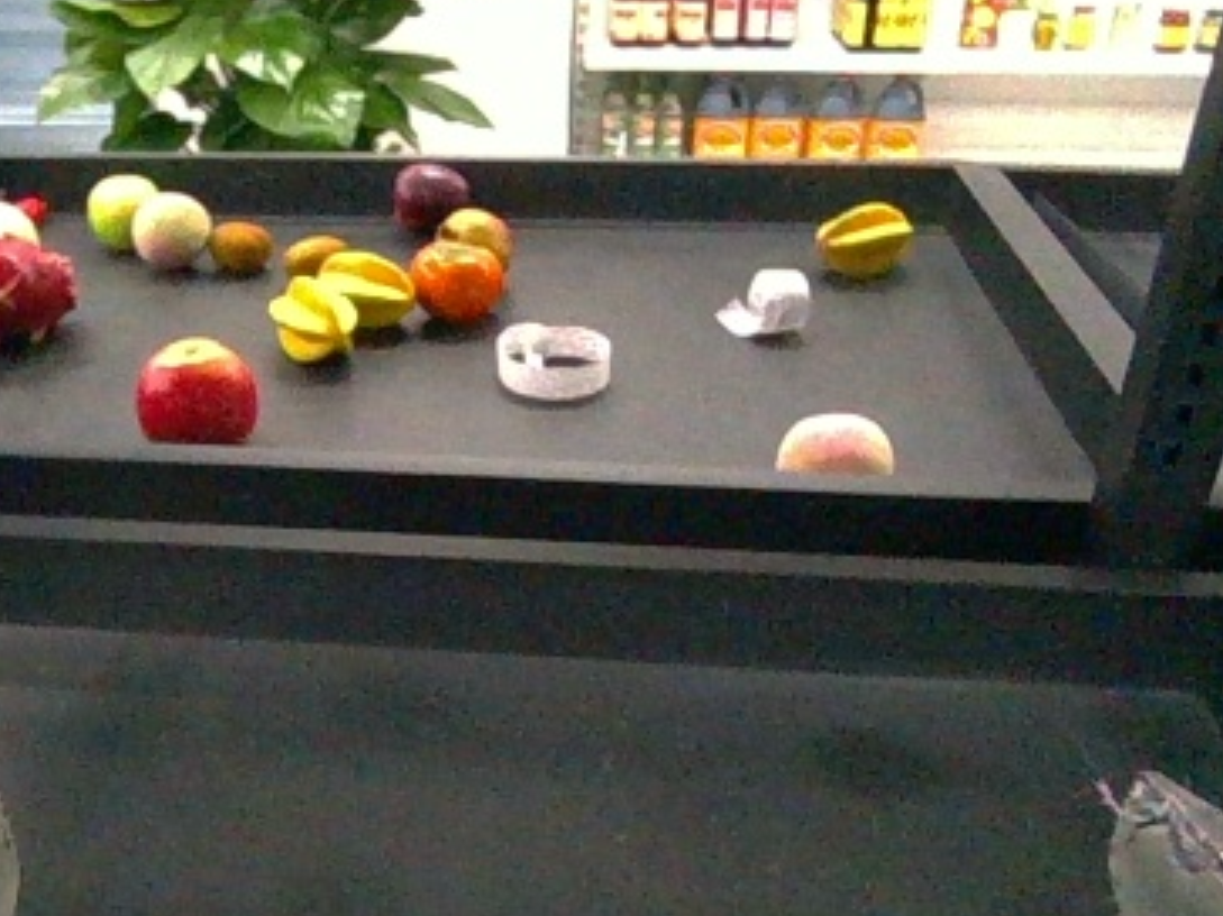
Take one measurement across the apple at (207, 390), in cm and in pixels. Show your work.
Real size ≈ 9.0 cm
Endpoints: (139, 390), (257, 390)
Apparent size = 257 - 139 = 118 px
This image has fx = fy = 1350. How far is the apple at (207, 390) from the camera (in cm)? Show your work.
Distance = focal length * real size / apparent size = 1350 * 9.0 / 118 = 103.0 cm
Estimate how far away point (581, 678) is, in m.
0.809
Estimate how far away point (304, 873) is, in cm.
68.1
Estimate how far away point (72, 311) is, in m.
1.320
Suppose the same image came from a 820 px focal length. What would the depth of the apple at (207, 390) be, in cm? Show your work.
Distance = focal length * real size / apparent size = 820 * 9.0 / 118 = 62.5 cm
